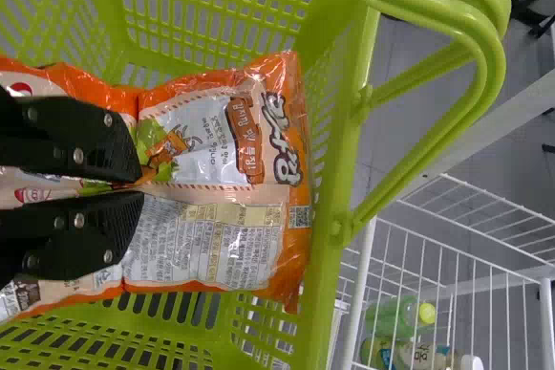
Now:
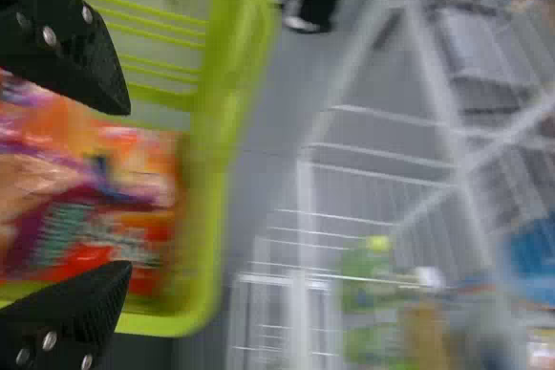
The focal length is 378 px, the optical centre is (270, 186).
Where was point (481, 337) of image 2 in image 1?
out of view
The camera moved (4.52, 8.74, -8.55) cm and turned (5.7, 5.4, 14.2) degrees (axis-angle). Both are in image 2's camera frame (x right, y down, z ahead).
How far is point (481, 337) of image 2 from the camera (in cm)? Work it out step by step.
Match in image 1: out of view, so can't triangulate
Estimated depth ≈ 33.9 cm
